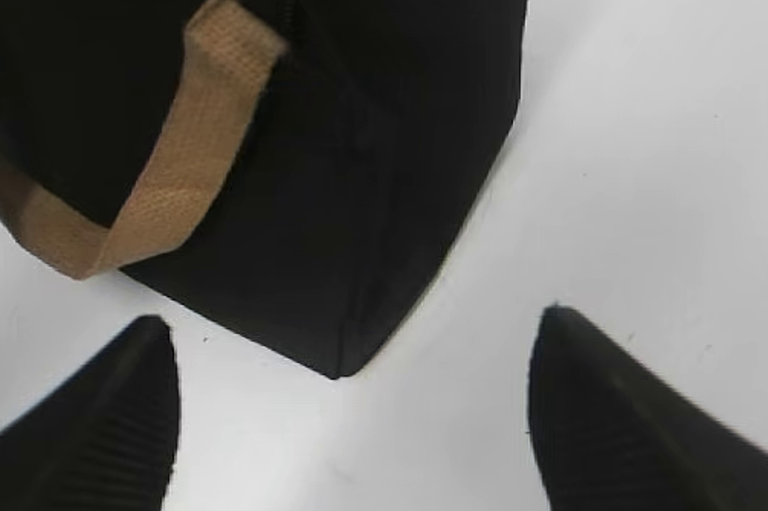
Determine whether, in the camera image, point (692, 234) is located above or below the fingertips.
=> Above.
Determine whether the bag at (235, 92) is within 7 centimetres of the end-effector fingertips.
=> No.
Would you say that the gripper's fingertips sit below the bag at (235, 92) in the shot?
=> Yes.
